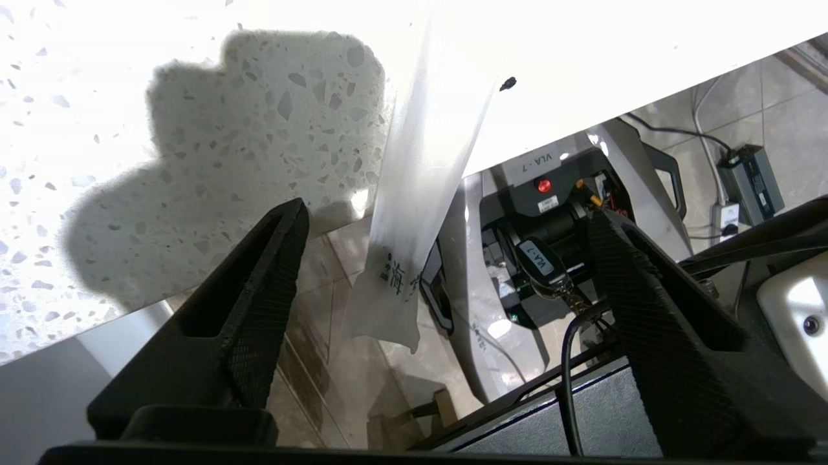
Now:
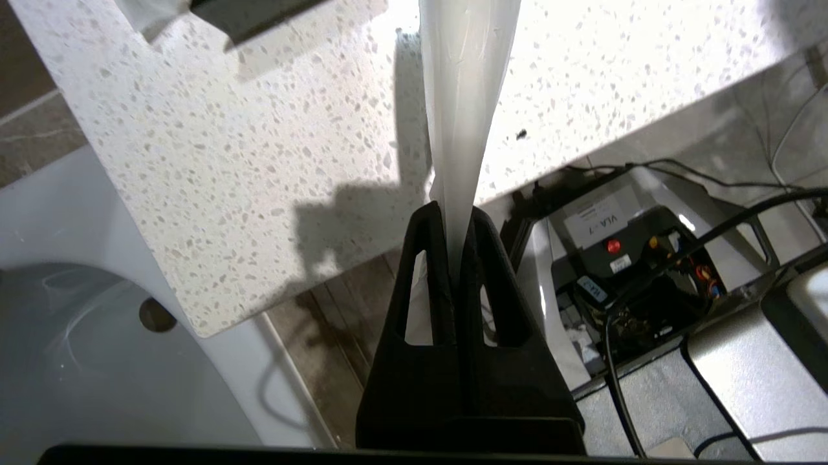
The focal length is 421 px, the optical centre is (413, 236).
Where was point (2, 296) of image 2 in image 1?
out of view
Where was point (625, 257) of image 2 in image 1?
[553, 198]
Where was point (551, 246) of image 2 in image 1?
[482, 182]
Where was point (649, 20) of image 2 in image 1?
out of view
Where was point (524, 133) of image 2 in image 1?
[513, 81]
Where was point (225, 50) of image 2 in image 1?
out of view
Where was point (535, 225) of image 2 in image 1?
hidden
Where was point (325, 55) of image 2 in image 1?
out of view
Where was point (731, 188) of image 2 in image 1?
[656, 133]
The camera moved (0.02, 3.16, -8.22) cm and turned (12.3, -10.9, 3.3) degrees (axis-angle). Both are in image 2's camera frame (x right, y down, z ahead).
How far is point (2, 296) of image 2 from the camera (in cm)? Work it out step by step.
Same point in image 1: out of view, so can't triangulate
Depth: about 63.3 cm
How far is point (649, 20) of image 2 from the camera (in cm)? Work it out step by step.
Same point in image 1: out of view, so can't triangulate
Depth: about 21.5 cm
